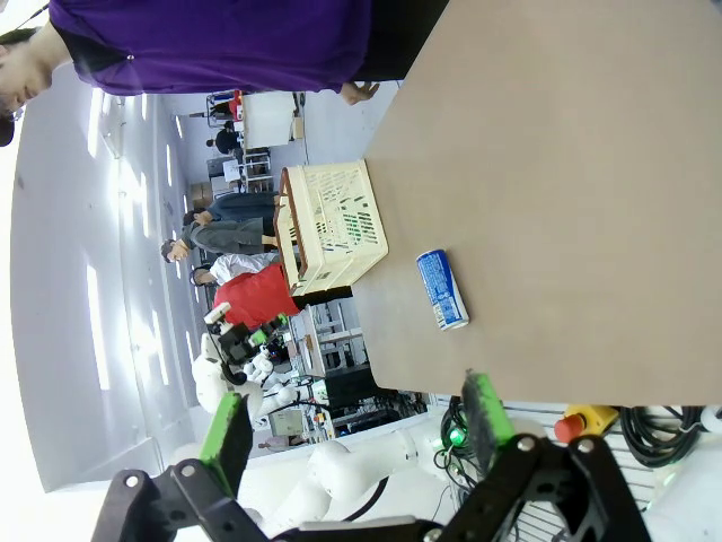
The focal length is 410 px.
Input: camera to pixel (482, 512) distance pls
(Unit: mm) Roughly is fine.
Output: Around 78 mm.
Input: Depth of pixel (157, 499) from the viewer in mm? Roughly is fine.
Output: Around 90 mm.
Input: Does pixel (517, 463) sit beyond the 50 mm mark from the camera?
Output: Yes.
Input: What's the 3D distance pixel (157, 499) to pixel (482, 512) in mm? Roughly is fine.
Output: Around 83 mm.
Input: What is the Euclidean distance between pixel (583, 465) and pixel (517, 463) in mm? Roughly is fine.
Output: Around 18 mm.
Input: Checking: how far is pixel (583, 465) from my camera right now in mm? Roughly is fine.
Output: Around 84 mm.
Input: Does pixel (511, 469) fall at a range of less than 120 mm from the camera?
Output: Yes.
